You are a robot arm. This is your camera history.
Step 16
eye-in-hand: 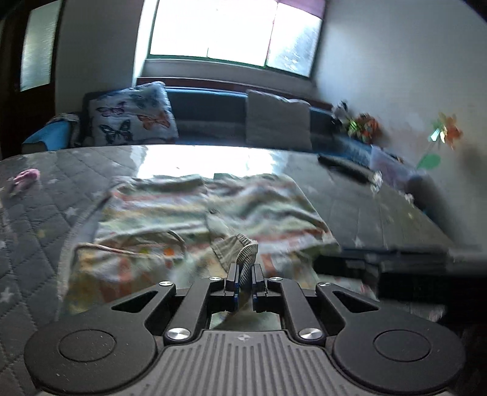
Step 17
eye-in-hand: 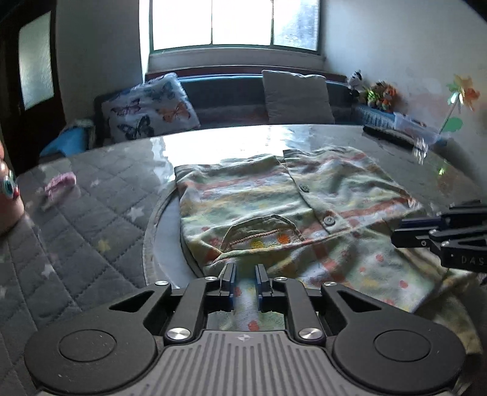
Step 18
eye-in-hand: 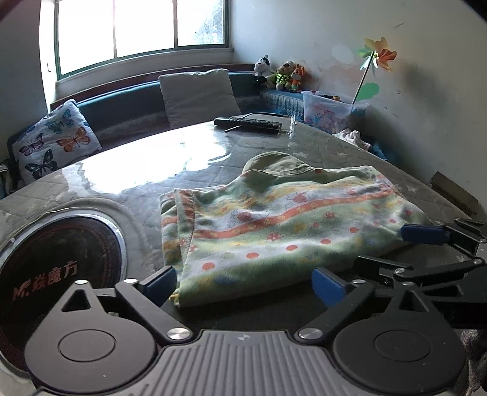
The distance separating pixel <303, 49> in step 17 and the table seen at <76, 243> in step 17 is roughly 3.08 metres.
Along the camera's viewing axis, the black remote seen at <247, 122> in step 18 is 0.50 metres out.
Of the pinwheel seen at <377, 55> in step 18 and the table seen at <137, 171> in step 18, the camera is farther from the pinwheel.
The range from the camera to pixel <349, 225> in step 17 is 0.23 metres.
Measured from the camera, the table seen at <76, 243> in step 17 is 0.21 metres away.
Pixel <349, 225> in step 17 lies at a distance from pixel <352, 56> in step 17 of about 2.57 metres.
